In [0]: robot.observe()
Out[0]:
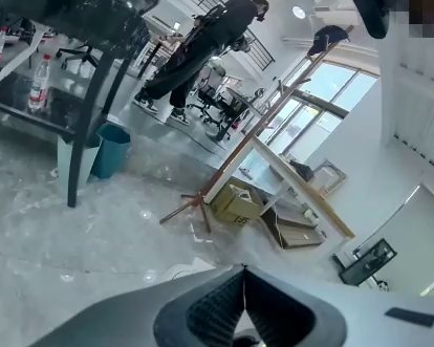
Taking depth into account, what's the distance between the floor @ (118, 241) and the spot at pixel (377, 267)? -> Somewhere around 3.5m.
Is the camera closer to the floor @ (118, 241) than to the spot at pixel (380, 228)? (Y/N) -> Y
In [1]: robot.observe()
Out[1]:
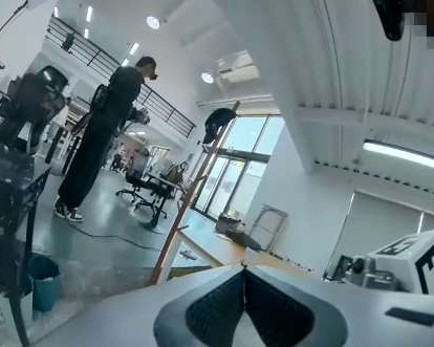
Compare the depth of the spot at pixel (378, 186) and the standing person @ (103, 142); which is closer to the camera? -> the standing person @ (103, 142)
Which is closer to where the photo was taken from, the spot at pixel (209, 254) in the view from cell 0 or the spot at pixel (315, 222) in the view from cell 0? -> The spot at pixel (209, 254) in the view from cell 0 is nearer the lens.
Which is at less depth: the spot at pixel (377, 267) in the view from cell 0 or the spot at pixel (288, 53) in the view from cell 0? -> The spot at pixel (377, 267) in the view from cell 0 is the nearer one.
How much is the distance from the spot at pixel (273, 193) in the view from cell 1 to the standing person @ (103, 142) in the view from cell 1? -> About 3.8m, straight-line.
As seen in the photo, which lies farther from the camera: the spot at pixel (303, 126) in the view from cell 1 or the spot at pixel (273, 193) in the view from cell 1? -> That would be the spot at pixel (273, 193) in the view from cell 1.
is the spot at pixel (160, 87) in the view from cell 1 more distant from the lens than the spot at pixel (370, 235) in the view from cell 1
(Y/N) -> Y
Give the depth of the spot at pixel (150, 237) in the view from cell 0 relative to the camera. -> Approximately 0.9m.
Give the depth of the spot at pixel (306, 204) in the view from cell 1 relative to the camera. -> Roughly 3.4m.
